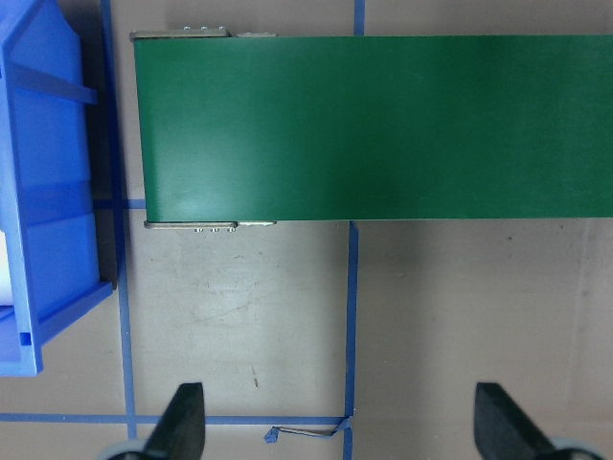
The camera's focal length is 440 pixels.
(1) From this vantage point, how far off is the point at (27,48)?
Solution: 12.8 inches
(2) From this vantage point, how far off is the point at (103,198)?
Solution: 17.7 inches
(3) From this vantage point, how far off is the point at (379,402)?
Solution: 19.2 inches
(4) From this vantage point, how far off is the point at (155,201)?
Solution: 14.9 inches
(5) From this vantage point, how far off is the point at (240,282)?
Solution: 18.3 inches
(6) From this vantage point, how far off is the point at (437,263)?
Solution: 18.2 inches
